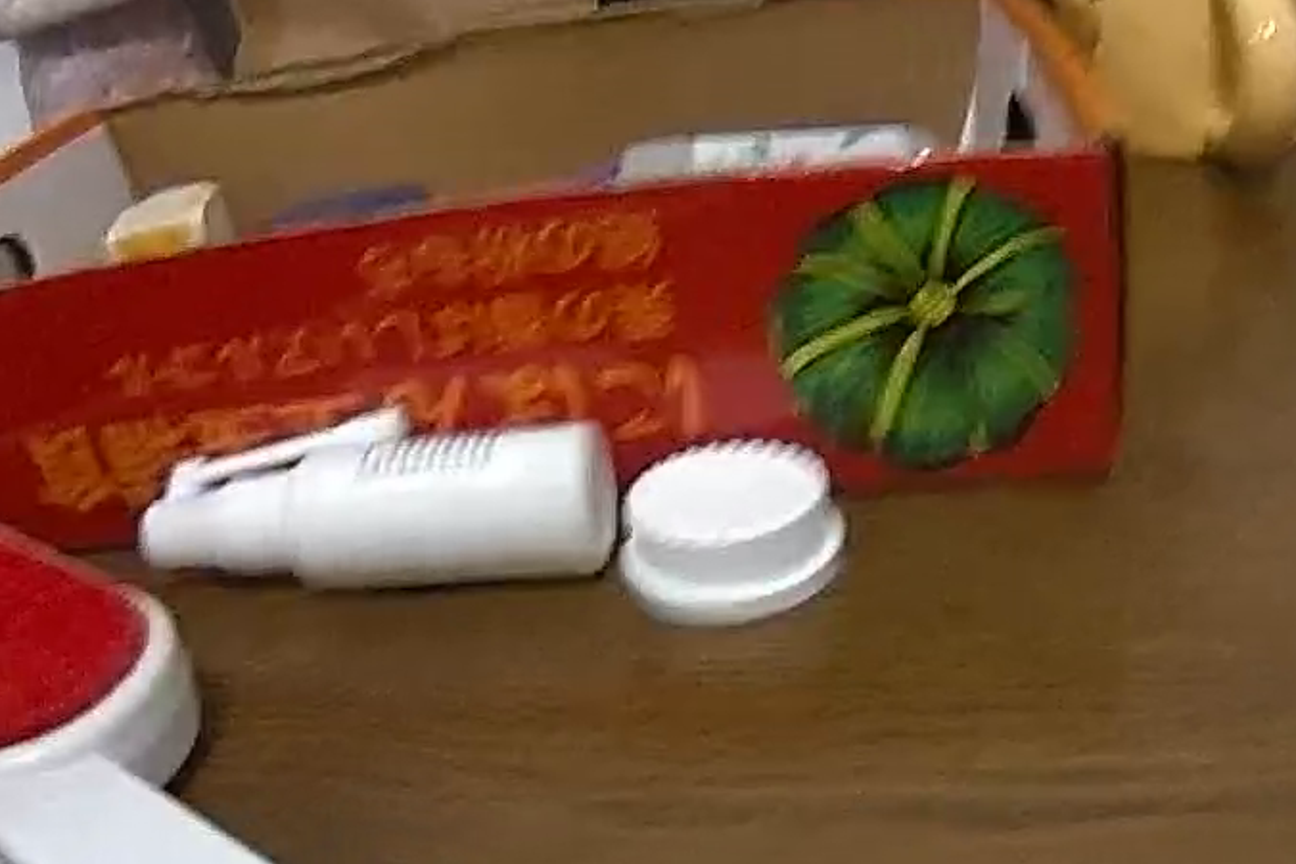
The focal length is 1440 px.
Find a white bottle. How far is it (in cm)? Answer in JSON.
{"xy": [351, 508], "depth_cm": 27.6}
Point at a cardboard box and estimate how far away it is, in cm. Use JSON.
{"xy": [926, 317], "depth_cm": 26.0}
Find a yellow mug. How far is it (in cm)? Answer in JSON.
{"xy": [1181, 6], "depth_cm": 41.2}
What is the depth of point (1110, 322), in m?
0.26
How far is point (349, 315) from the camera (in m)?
0.28
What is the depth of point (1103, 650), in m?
0.23
